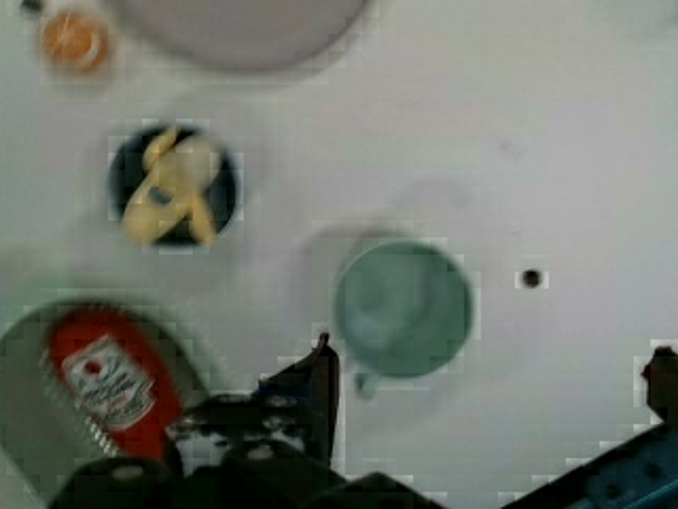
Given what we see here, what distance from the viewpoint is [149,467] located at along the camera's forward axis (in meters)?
0.098

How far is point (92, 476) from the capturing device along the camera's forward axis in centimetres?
9.8

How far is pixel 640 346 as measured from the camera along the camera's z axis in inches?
21.82

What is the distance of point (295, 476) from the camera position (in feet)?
0.316
